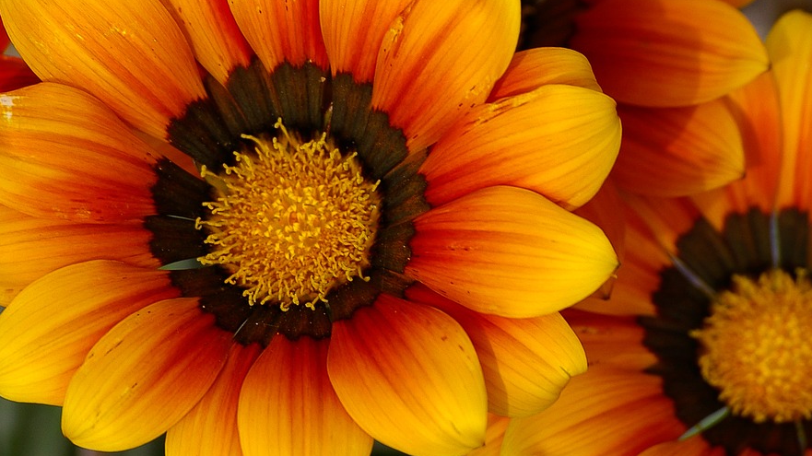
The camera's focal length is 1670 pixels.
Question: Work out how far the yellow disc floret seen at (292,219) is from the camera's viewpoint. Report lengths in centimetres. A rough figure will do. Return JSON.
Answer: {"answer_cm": 19}

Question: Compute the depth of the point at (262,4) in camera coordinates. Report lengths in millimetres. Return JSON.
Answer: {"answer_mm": 179}

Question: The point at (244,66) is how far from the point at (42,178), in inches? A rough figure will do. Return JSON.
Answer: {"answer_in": 1}

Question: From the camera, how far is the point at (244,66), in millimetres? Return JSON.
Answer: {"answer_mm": 191}

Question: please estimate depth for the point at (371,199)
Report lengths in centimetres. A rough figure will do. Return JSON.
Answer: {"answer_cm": 19}

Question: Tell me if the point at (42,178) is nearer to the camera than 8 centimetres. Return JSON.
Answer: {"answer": false}

